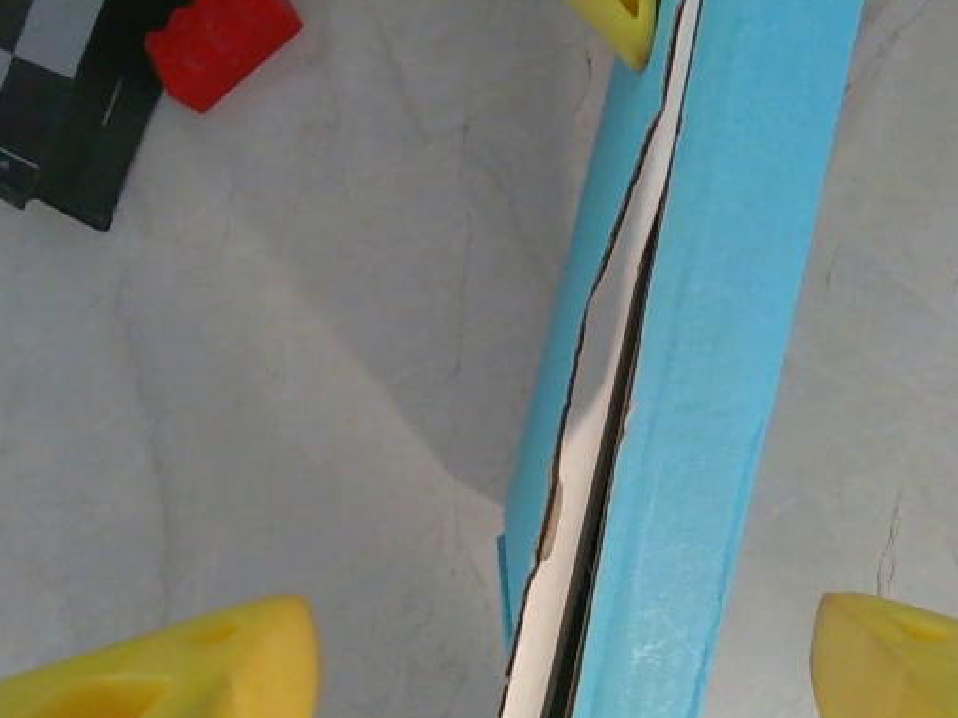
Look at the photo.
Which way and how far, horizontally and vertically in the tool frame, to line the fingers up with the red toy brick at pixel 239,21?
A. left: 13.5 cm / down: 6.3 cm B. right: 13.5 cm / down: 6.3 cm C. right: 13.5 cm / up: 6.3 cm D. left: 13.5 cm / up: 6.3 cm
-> D. left: 13.5 cm / up: 6.3 cm
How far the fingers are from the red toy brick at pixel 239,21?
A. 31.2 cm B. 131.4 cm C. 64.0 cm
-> A. 31.2 cm
